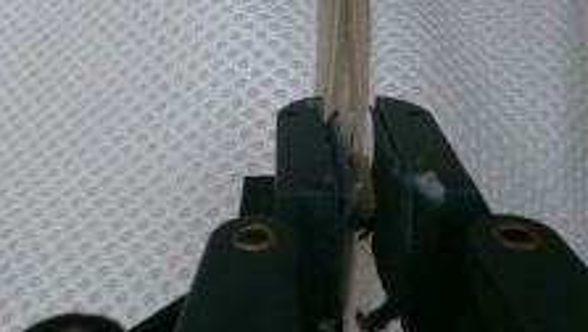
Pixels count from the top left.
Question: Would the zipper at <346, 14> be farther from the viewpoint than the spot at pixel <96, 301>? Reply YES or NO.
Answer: YES

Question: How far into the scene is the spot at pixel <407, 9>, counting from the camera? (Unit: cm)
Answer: 14.9 centimeters

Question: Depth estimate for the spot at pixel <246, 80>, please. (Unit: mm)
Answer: 151 millimeters

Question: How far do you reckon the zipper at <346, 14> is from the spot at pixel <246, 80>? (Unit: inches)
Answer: 1.3 inches

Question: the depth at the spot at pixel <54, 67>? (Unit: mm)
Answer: 157 millimeters

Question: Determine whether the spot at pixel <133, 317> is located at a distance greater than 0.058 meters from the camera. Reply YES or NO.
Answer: YES

